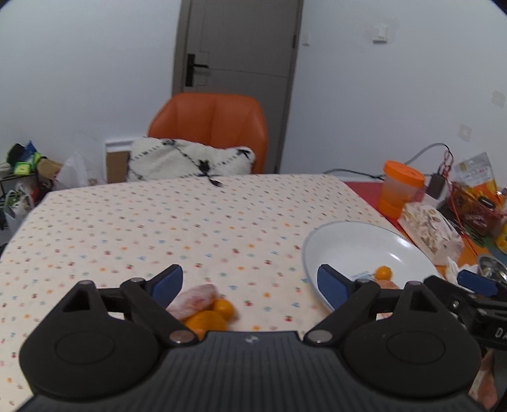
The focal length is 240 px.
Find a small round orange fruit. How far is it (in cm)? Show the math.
Location: (222, 306)
Endpoints: (214, 301), (233, 315)
Size in the image = √((233 - 214)² + (315 - 301)²) = 24 px
Physical size ≈ 2.3 cm
Distance from the camera = focal length × physical size / size in the image = 240 × 2.3 / 24 = 23.0 cm
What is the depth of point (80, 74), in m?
1.07
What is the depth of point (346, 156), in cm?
120.0
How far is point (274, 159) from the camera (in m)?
1.93
